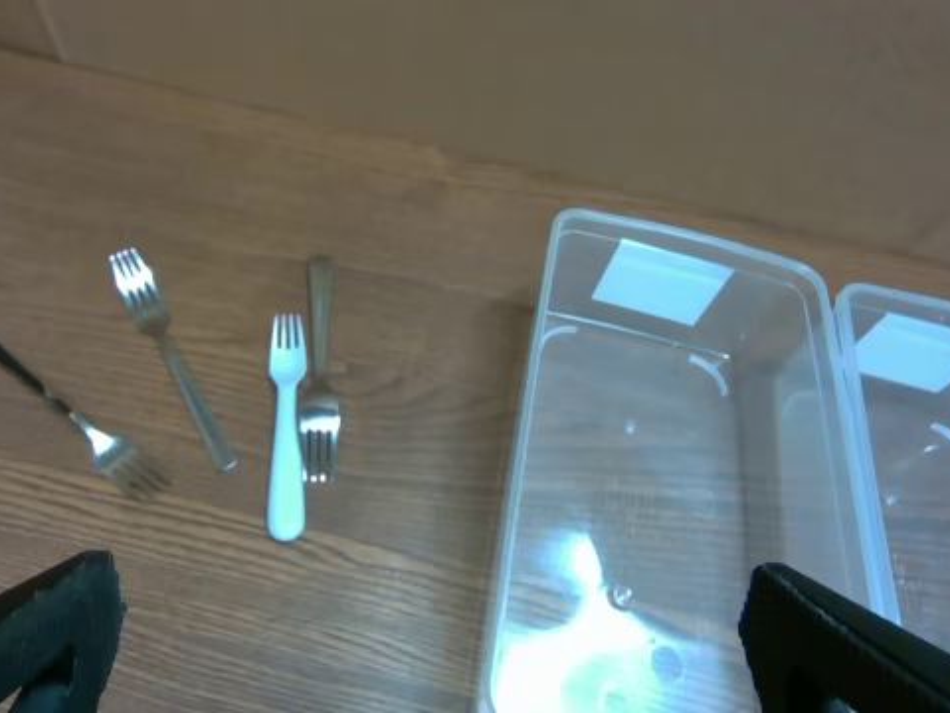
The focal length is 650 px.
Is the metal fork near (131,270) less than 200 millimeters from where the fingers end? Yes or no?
no
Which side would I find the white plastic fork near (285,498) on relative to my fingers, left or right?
left
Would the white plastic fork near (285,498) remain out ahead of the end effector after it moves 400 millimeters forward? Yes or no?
no
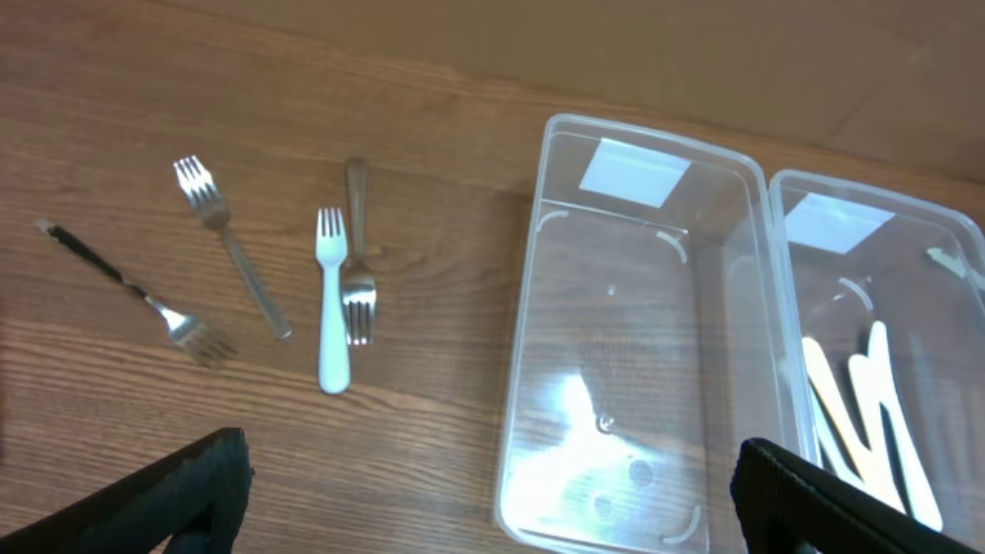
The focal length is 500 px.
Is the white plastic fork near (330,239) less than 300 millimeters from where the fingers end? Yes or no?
no
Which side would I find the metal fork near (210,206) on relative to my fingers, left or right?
left
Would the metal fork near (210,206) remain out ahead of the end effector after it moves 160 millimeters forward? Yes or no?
yes
